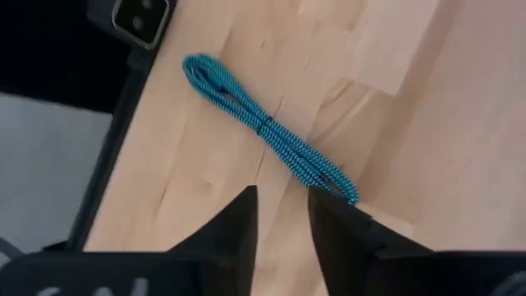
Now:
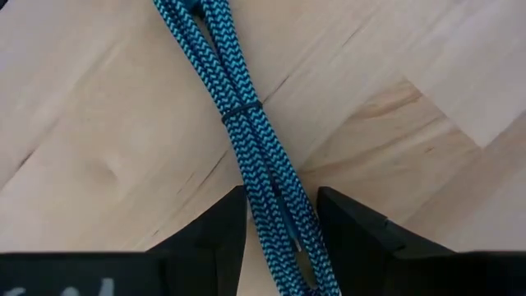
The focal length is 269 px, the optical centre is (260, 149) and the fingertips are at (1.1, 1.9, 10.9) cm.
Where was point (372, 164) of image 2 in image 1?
[341, 127]
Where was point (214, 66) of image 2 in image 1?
[242, 111]
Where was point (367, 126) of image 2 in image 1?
[331, 108]
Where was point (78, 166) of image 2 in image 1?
[191, 186]
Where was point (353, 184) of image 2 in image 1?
[335, 142]
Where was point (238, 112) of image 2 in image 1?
[262, 125]
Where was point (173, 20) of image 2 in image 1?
[215, 99]
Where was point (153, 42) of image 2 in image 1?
[207, 111]
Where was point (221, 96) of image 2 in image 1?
[251, 123]
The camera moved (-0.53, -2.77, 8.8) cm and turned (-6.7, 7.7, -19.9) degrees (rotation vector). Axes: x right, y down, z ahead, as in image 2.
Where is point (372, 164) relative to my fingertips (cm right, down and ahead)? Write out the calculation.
Same point in image 1: (341, 127)
Lens distortion: small
With the camera's turn undone = (341, 127) rotated by (6.7, -7.7, 19.9) degrees = (312, 119)
Disparity in x = 312 - 372 = -60 px
Pixels from centre = 312 - 260 = 52 px
Depth = (focal length * move right - pixels from centre * move ahead) / disparity = (269 * (-0.53) - 52 * 8.8) / (-60) = (-142.57 - 457.6) / (-60) = -600.17 / (-60) = 10.0 cm
Right of the camera = (x - centre x) * depth / focal length = (372 - 260) * 10.0 / 269 = 4.2 cm
Down from the camera = (y - centre y) * depth / focal length = (164 - 149) * 10.0 / 269 = 0.6 cm
Offset = (right, down, depth) - fingertips = (4.2, 0.6, 10.0) - (1.1, 1.9, 10.9) = (3.1, -1.3, -0.9) cm
Would closing now pinch that exact spot? maybe
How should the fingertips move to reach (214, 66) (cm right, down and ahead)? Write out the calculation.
Same point in image 1: (242, 111)
Lens distortion: small, but the parallax is too slight for a reliable depth
Depth ≈ 10.1 cm
Right of the camera = (x - centre x) * depth / focal length = (214 - 260) * 10.1 / 269 = -1.7 cm
Down from the camera = (y - centre y) * depth / focal length = (66 - 149) * 10.1 / 269 = -3.1 cm
Offset = (right, down, depth) - fingertips = (-1.7, -3.1, 10.1) - (1.1, 1.9, 10.9) = (-2.8, -5.0, -0.8) cm
Would closing now pinch that exact spot? no
